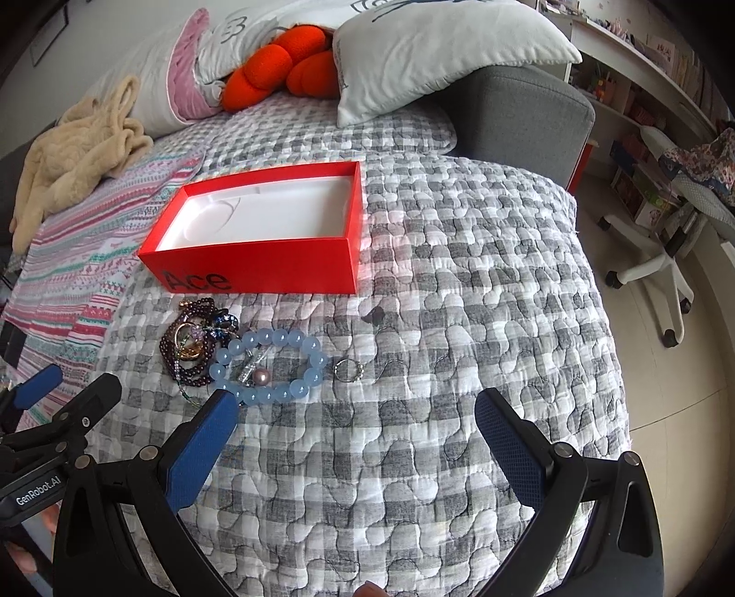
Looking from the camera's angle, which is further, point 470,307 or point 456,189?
point 456,189

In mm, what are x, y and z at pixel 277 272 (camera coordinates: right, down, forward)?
(-58, -26, 191)

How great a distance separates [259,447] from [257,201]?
0.195 m

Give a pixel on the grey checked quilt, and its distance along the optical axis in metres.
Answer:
(459, 322), 0.190 metres

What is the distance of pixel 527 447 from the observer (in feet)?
0.214

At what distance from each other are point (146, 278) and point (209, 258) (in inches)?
5.53

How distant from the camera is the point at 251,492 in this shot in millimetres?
138

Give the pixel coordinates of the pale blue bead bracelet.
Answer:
(271,363)

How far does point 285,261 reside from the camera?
0.180 meters

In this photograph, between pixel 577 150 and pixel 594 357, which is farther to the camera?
pixel 577 150

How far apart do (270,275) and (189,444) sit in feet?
0.476

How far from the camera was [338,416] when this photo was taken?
163mm

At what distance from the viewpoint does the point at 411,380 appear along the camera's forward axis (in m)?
0.171

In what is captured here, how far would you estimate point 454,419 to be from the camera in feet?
0.507

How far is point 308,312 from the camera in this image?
8.05 inches

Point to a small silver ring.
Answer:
(347, 370)

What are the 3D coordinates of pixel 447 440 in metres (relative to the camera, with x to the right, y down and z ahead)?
(0.052, 0.077, 0.149)

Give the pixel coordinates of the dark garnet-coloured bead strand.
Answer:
[170,346]

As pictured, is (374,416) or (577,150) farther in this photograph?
(577,150)

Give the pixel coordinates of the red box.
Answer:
(257, 239)

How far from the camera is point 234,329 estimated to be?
0.635 feet

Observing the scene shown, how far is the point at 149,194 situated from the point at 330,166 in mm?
481
